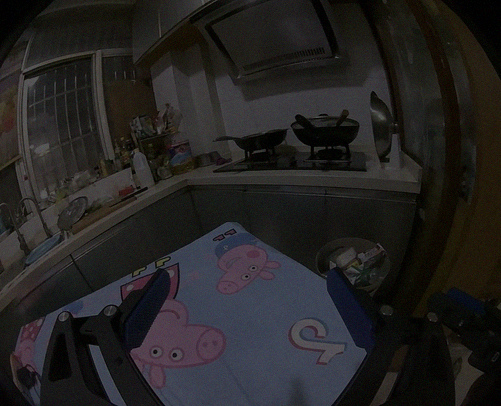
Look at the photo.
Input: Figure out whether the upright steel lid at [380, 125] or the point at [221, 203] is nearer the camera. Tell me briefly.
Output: The upright steel lid at [380, 125], it seems.
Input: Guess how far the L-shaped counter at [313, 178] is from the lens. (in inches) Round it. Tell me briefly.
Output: Around 26 inches.
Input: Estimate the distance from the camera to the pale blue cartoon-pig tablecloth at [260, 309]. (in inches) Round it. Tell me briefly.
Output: About 14 inches.
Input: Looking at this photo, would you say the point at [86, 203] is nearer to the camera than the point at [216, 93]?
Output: yes
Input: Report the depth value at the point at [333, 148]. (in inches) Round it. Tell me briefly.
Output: 34 inches, roughly.
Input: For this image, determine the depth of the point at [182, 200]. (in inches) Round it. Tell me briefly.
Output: Roughly 42 inches from the viewpoint.
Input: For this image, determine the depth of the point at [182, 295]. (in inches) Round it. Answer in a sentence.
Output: Its depth is about 16 inches.
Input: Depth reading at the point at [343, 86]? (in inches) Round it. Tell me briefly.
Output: 32 inches from the camera.
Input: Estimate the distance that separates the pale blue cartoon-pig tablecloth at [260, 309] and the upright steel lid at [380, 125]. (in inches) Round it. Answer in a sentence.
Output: I get 28 inches.
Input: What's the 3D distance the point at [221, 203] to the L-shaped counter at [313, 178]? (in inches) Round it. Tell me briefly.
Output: Close to 20 inches.
